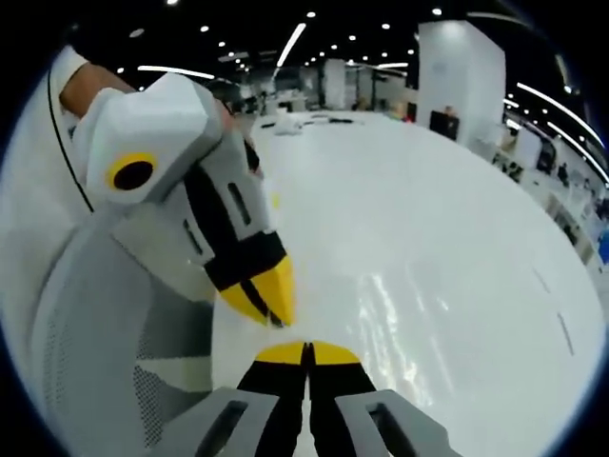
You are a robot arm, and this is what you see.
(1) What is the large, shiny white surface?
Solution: A table top
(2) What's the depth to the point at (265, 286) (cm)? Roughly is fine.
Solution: 13 cm
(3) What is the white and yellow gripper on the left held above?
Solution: It is held above the glossy white table.
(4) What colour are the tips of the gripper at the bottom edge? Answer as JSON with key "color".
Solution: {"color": "yellow"}
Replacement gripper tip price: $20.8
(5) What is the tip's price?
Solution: $20.8
